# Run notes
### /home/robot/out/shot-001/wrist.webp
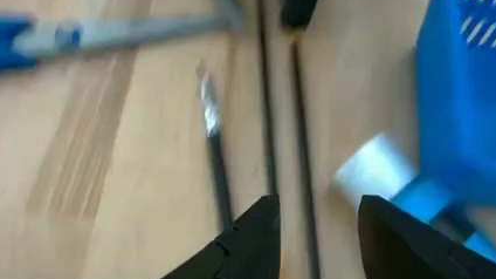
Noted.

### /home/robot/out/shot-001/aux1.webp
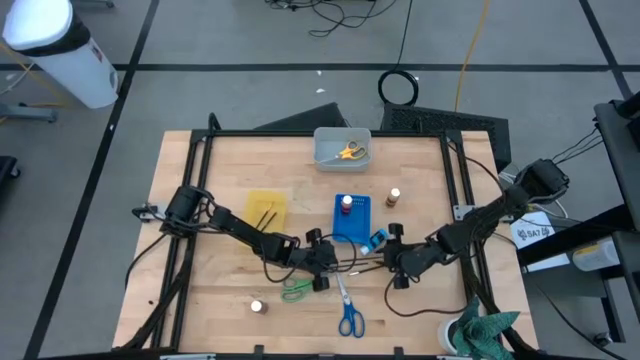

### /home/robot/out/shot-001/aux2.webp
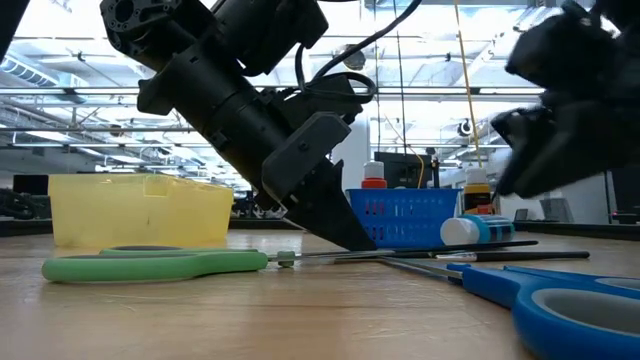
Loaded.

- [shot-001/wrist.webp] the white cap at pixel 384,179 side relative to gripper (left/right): right
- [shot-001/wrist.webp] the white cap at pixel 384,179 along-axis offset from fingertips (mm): 25
